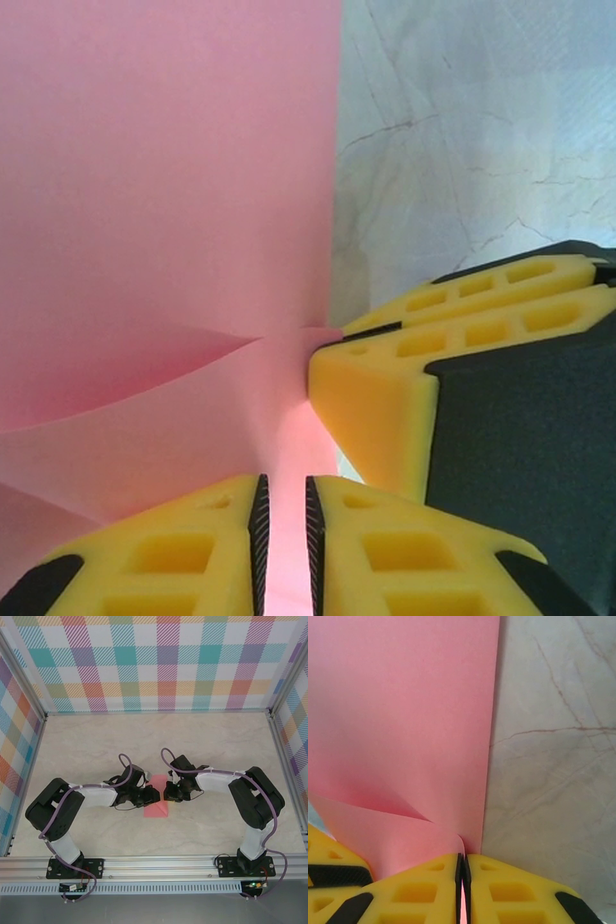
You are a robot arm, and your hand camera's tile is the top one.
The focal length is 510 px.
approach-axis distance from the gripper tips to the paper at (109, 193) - 1.2 cm.
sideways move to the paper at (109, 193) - Left by 2.8 cm.
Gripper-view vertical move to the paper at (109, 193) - Up.
